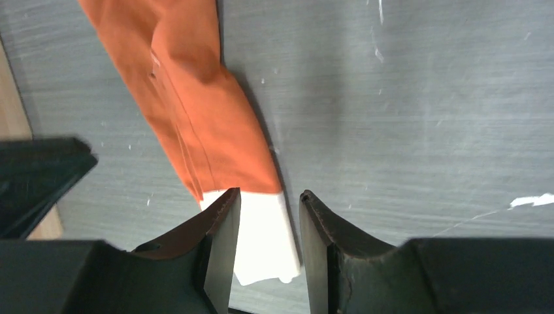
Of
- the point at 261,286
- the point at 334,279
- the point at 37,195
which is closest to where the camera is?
the point at 334,279

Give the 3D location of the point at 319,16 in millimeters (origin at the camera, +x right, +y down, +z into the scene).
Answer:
(28, -89, 173)

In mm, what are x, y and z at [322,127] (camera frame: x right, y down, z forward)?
(34, -23, 196)

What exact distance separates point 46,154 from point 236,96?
0.363 feet

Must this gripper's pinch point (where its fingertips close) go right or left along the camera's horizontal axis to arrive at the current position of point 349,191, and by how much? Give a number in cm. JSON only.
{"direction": "right", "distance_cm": 5.9}

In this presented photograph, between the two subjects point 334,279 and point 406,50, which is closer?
point 334,279

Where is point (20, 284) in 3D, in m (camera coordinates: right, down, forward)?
(-0.028, 0.014, 0.031)

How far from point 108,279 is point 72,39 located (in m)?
0.282

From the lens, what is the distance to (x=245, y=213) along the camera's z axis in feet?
0.758

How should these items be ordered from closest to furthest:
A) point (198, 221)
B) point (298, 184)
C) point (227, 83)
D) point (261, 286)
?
point (198, 221) → point (227, 83) → point (298, 184) → point (261, 286)

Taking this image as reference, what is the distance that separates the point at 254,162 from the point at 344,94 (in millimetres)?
79

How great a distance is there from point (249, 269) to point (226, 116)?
14.6 cm

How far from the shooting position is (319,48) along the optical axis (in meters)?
0.179

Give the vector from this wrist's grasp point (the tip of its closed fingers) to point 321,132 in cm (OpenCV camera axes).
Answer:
(3.6, -3.8, 4.9)

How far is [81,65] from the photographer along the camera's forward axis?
248mm

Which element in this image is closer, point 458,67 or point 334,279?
point 334,279

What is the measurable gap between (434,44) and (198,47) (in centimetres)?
14.3

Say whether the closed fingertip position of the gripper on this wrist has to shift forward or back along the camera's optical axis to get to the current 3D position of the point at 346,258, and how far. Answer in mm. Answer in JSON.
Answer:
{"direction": "back", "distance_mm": 95}

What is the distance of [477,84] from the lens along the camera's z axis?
0.158 meters

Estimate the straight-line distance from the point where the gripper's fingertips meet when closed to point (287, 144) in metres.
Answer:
0.068

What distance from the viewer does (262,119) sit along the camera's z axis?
0.686 ft

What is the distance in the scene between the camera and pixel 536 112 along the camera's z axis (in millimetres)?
154

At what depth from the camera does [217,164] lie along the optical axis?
220 millimetres

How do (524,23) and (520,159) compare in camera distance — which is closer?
(524,23)

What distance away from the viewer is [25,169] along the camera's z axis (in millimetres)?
122

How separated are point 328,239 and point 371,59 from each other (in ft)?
0.433

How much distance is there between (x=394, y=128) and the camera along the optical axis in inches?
7.13
